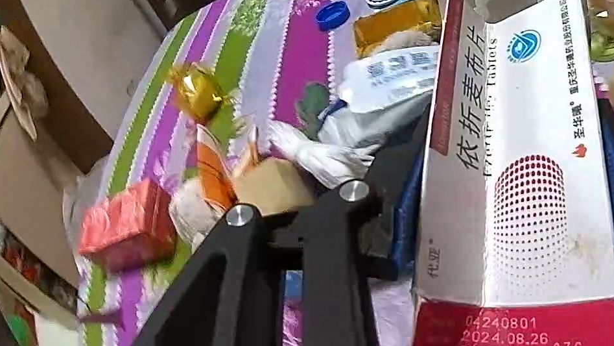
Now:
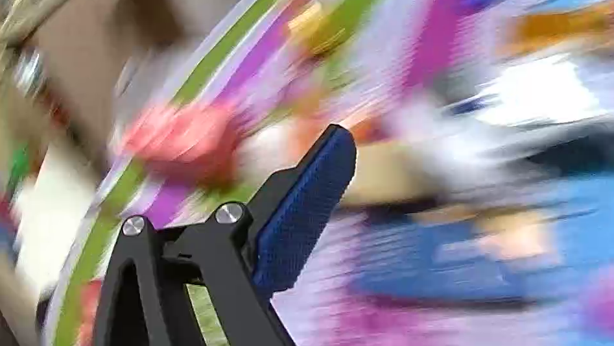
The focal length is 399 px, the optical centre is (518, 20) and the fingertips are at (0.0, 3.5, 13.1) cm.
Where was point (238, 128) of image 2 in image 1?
[164, 194]
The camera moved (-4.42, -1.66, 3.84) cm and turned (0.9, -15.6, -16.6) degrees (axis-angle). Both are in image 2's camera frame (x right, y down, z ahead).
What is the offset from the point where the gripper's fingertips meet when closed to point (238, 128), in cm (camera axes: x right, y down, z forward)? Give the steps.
In image 1: (164, 194)
Lens distortion: too large to triangulate
Depth ≈ 24.7 cm
Right of the camera ≈ -22.0 cm
Down from the camera ≈ 8.5 cm
From the fingertips = (right, down, depth) − fingertips = (-22.0, 8.5, 24.7) − (0.0, 3.5, 13.1) = (-22.0, 5.0, 11.6) cm
Would the fingertips close on that exact spot? no
